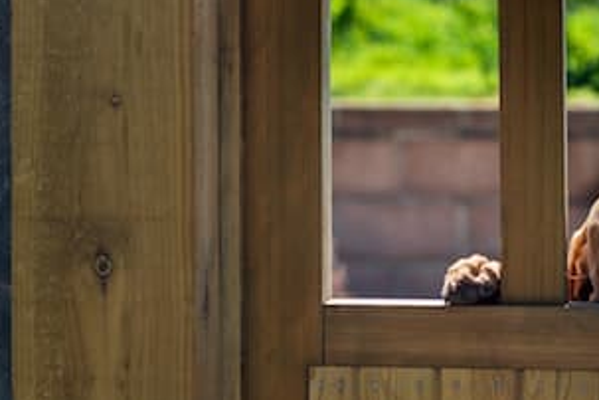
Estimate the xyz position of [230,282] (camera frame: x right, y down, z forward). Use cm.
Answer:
(-11, 13, 662)

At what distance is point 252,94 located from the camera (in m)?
6.60

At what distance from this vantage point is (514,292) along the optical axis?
6.62 metres

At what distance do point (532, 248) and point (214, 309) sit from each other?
20.7 inches

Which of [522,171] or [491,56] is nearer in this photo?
[522,171]

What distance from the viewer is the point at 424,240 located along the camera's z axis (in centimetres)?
1616

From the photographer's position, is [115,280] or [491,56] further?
[491,56]

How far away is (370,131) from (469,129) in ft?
1.35

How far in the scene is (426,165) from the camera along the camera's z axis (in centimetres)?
1620

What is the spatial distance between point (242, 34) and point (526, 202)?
536mm

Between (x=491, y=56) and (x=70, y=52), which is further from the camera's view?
(x=491, y=56)

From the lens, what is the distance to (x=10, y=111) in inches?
268

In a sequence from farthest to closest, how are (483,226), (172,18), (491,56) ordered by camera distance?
1. (491,56)
2. (483,226)
3. (172,18)

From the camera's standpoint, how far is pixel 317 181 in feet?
21.5

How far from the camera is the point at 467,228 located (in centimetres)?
1607

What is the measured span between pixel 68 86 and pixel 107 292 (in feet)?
1.10

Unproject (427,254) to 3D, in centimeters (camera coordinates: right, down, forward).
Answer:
(51, 22, 1620)

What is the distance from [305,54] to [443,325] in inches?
19.4

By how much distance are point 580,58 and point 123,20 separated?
12.4m

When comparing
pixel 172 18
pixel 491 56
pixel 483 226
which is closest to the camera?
pixel 172 18

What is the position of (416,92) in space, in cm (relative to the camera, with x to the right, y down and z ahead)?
(55, -51, 1910)

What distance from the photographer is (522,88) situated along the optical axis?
653cm

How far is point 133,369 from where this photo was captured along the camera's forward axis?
6.53 meters
